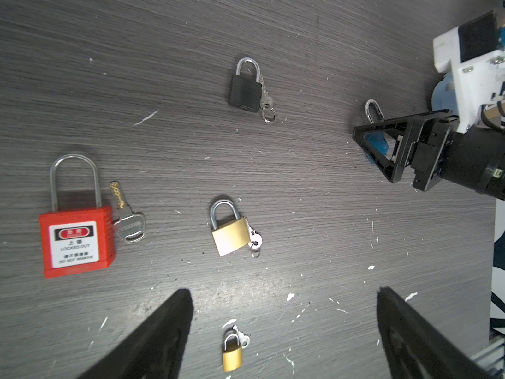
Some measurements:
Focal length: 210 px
To make space for a caption beside the large brass padlock at (x=231, y=234), away from the red padlock at (x=77, y=233), should the image be padded on the left or right edge?
right

If someone meant to list the black padlock at (x=246, y=88) and the red padlock at (x=77, y=233) from left to right but mistakenly went right to left, which would they name first, the black padlock at (x=246, y=88) or the red padlock at (x=77, y=233)?
the black padlock

